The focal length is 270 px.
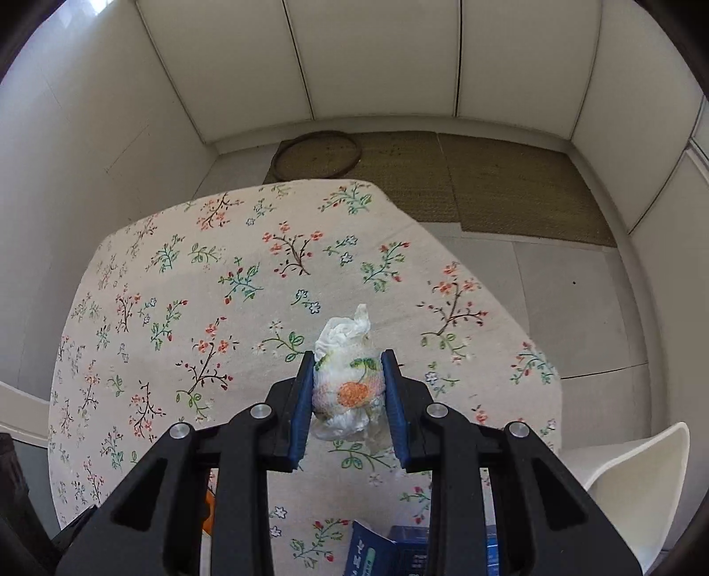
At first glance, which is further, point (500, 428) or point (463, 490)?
point (500, 428)

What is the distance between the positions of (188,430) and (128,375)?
21.5 centimetres

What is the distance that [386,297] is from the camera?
202 mm

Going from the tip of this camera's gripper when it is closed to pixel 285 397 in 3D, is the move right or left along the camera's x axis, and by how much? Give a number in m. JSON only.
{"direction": "left", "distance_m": 0.023}

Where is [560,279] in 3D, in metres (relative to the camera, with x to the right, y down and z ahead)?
(0.449, -0.029, 0.450)

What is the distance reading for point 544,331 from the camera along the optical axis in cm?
41.3

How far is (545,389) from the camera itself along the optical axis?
155 millimetres

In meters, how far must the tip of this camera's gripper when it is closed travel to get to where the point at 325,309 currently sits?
0.079

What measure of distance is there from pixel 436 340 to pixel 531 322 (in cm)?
36.7

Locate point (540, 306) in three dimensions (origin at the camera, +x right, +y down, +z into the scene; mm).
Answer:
(373, 26, 435)

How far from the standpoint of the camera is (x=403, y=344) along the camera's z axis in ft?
0.607

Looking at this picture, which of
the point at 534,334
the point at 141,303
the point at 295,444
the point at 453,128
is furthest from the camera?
the point at 453,128

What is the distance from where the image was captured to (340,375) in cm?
10.0

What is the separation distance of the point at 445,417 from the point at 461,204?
0.592m

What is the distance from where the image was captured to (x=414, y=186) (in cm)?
60.4

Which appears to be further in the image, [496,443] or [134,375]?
[134,375]

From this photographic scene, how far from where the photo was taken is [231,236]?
0.239 metres

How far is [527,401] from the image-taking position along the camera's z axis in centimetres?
15.3

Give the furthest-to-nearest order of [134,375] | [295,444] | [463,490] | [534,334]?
[534,334]
[134,375]
[295,444]
[463,490]

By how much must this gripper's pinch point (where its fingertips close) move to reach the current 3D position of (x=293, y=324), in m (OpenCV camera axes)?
(-0.042, -0.013, 0.069)

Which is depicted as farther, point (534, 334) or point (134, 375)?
point (534, 334)

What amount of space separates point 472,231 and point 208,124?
82.9cm

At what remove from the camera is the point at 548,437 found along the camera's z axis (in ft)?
0.443

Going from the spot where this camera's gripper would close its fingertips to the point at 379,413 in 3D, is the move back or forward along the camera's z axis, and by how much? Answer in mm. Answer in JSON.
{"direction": "back", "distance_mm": 20}

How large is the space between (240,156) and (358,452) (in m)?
0.924

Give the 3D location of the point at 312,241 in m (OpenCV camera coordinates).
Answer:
(-0.030, -0.043, 0.226)

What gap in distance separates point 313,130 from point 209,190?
373mm
